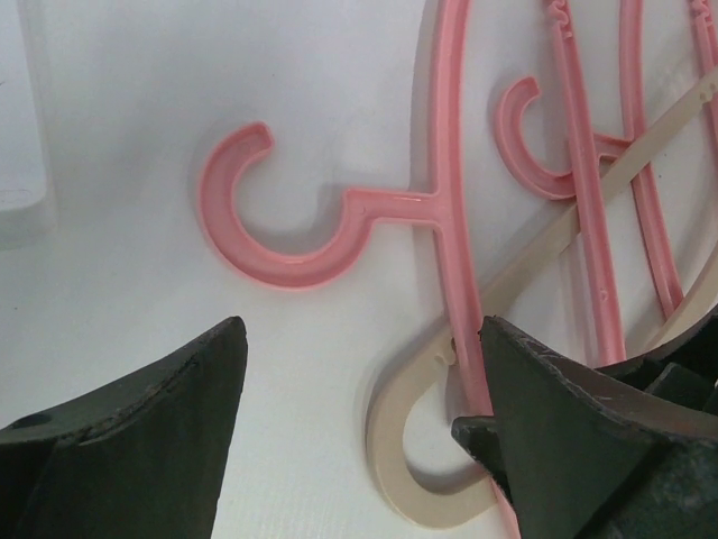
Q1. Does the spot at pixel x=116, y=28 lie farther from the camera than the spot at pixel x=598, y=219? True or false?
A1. false

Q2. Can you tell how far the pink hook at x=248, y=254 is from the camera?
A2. 21 cm

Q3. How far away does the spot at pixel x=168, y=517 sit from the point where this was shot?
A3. 9 cm

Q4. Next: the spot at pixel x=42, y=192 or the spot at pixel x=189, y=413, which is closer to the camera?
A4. the spot at pixel x=189, y=413

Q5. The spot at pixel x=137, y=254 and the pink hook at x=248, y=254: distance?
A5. 4 cm

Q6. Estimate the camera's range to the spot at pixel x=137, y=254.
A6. 20 cm

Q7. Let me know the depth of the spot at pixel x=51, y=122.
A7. 19 cm

